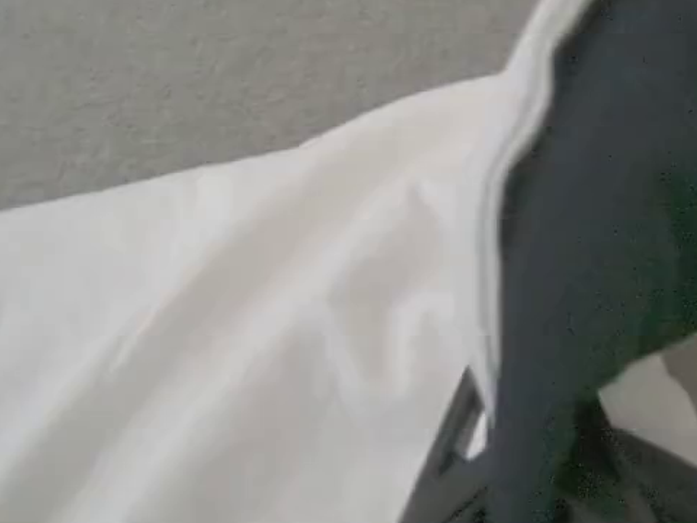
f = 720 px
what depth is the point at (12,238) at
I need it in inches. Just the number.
9.7
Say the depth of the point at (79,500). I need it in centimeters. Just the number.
19.7
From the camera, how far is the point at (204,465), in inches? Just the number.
7.3
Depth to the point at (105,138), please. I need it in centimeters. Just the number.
26.0
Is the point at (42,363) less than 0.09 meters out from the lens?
No.
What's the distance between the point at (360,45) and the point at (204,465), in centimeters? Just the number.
13.9
